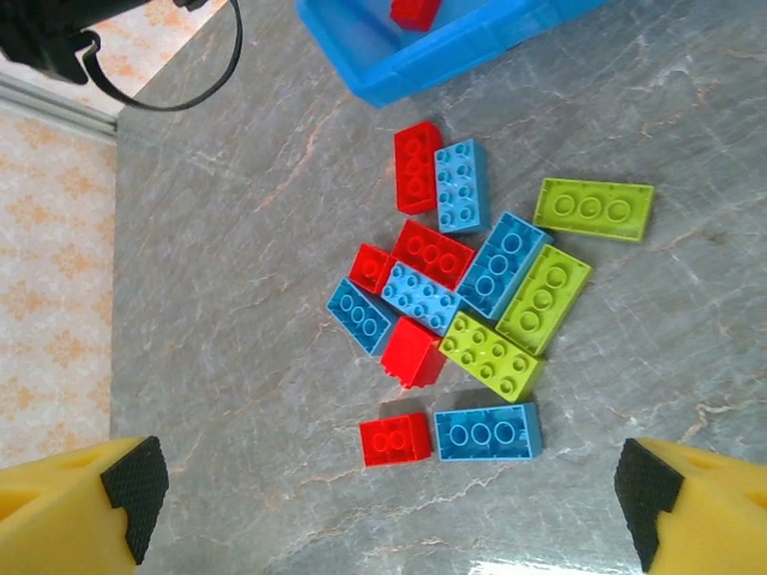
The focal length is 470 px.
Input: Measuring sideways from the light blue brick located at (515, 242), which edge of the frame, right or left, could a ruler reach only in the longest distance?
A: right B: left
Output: B: left
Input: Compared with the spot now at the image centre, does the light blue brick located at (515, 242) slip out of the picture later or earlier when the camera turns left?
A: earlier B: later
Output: A: earlier
